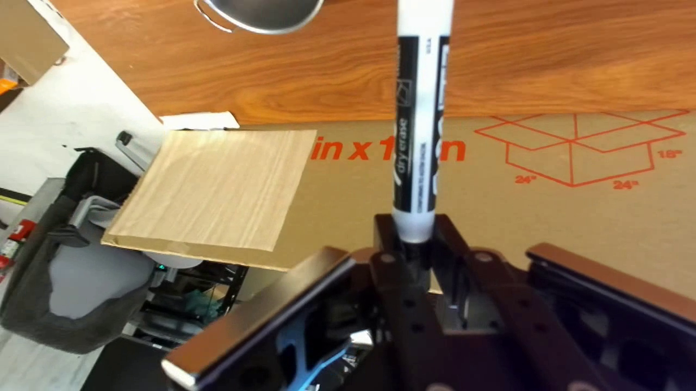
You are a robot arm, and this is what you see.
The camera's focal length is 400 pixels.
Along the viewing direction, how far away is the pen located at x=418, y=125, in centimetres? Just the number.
13.6
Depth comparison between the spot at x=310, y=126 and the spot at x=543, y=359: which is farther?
spot at x=310, y=126
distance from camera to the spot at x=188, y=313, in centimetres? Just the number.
219.4
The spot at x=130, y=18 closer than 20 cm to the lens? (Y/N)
N
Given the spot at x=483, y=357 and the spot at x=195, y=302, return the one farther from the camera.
spot at x=195, y=302
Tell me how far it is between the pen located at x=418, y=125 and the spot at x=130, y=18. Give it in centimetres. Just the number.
37.0
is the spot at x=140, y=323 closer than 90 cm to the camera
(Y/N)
N
